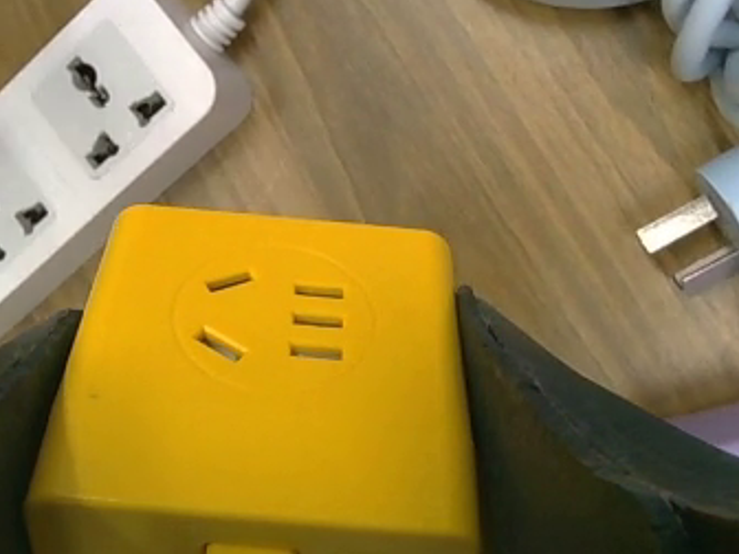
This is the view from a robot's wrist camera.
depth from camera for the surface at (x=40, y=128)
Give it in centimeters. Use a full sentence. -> The camera sees the surface at (x=40, y=128) at a depth of 24.7 cm.
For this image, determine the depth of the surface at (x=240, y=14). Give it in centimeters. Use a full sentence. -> In this image, the depth of the surface at (x=240, y=14) is roughly 25.5 cm.
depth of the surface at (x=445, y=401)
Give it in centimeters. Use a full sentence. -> The range from the camera to the surface at (x=445, y=401) is 12.7 cm.
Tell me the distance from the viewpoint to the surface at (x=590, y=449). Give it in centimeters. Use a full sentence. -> Seen from the camera, the surface at (x=590, y=449) lies at a depth of 8.7 cm.
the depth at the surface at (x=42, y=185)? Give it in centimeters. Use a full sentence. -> The z-distance from the camera to the surface at (x=42, y=185) is 24.9 cm.
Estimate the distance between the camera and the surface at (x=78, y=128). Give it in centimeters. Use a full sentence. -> The surface at (x=78, y=128) appears at a camera distance of 24.5 cm.
